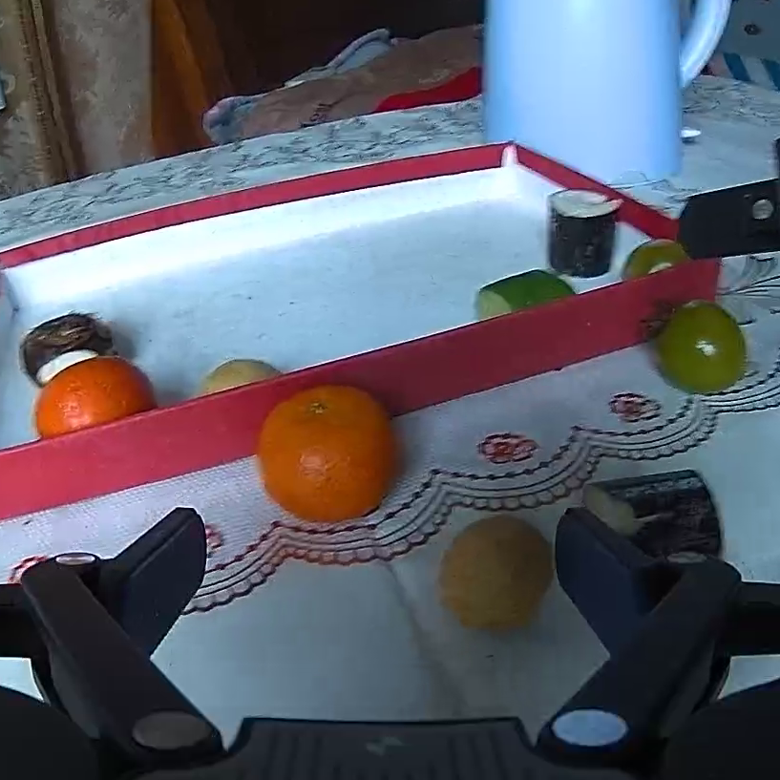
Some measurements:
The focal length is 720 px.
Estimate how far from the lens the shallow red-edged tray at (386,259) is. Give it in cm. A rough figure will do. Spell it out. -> Thirty-seven centimetres
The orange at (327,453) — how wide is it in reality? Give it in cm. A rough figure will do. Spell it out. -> Four centimetres
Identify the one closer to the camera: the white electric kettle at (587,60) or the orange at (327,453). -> The orange
